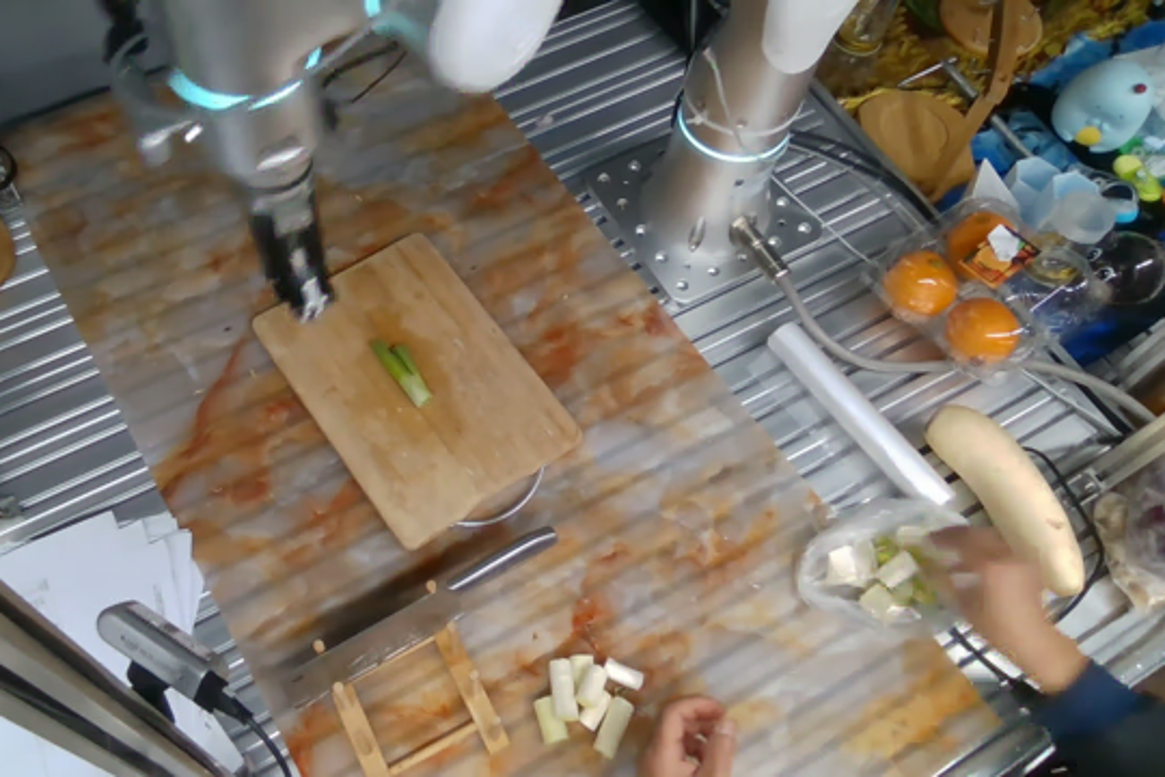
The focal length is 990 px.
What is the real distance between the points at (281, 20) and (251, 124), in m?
0.09
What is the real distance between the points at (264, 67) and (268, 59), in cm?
0.7
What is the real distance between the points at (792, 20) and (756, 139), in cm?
17.2
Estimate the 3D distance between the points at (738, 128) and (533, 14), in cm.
47.5
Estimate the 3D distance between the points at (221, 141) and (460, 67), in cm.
19.5
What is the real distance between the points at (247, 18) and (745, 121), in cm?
59.0
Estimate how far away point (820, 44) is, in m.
0.96
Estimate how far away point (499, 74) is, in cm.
64.8
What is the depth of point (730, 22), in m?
0.96
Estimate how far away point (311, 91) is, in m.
0.71
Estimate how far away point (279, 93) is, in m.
0.68
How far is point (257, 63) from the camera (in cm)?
64.6
